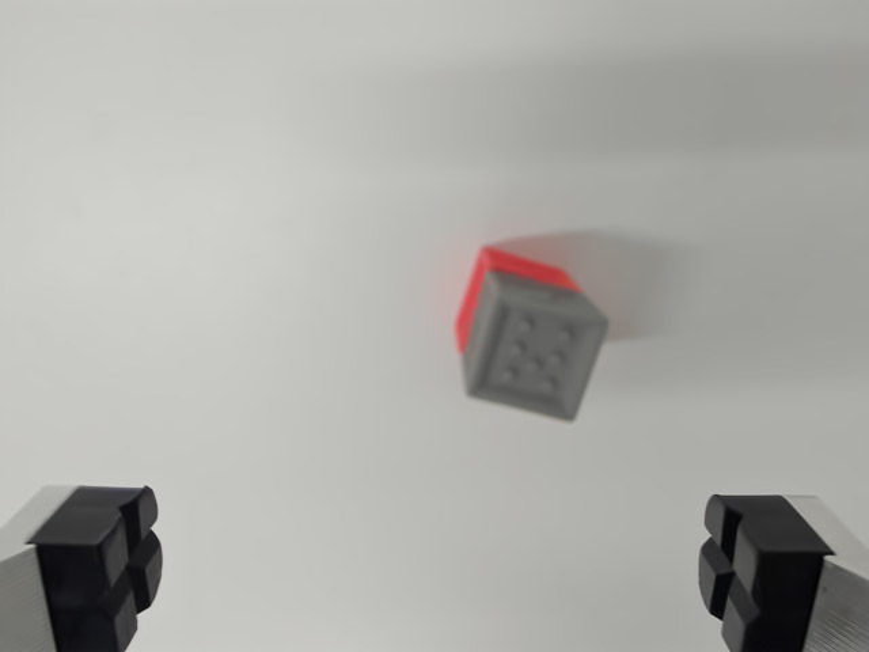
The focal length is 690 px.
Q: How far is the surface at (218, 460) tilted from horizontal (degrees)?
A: around 0°
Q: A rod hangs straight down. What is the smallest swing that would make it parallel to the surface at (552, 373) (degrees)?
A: around 88°
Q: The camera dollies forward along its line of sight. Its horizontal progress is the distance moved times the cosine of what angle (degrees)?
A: around 75°
